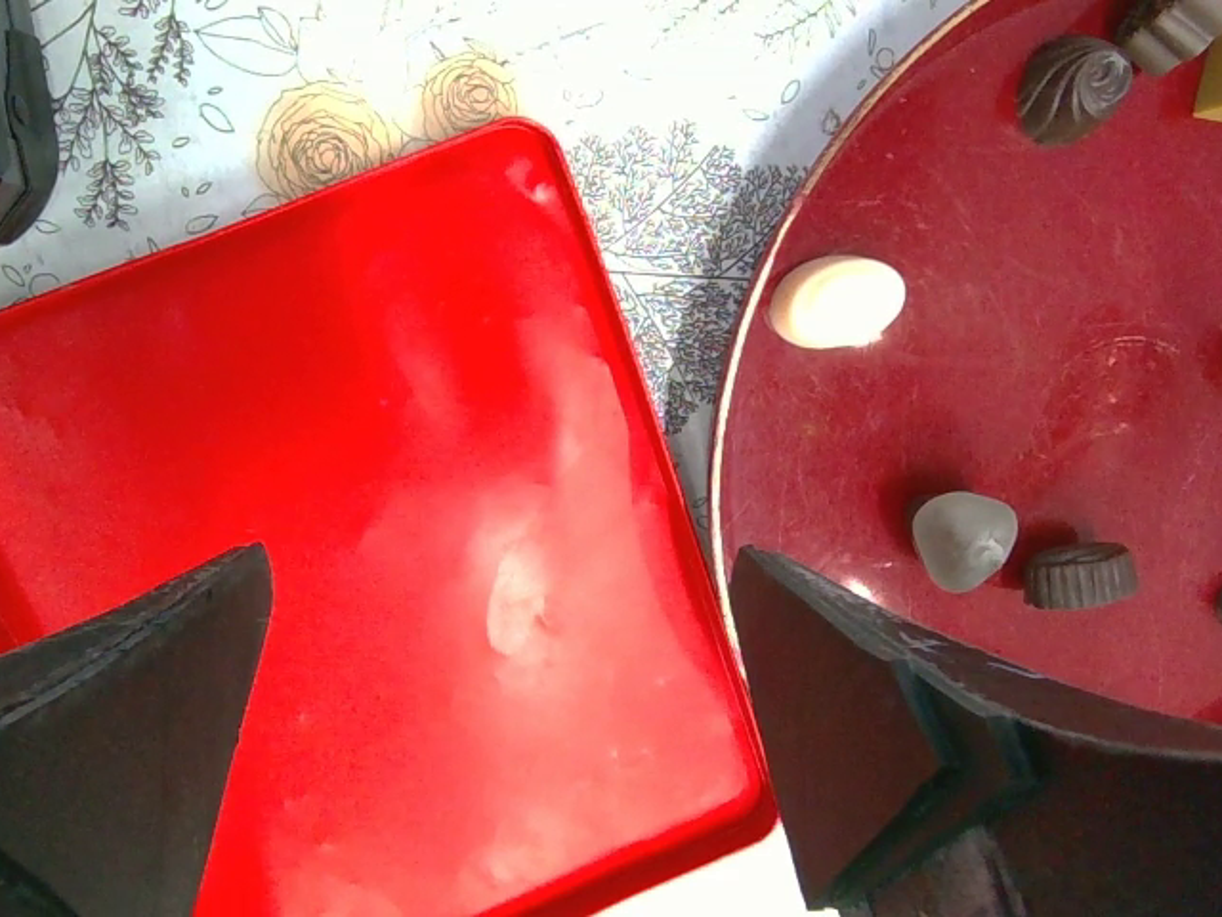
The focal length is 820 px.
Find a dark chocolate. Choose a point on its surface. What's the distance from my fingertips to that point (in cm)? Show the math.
Where the fingertips would meet: pixel (501, 571), depth ≈ 14.9 cm
Dark chocolate: pixel (1079, 75), depth ≈ 22.7 cm
Ahead = object depth - fingertip depth = 22.7 - 14.9 = 7.8 cm
Right of the fingertips ≈ 16.1 cm
Down from the fingertips ≈ -12.8 cm
Distance = √(ahead² + right² + down²) = √(7.8² + 16.1² + (-12.8)²) = 22.0 cm
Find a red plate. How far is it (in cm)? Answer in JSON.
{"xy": [338, 386], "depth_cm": 23.7}
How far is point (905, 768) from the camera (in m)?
0.085
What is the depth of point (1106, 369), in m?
0.267
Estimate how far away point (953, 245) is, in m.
0.250
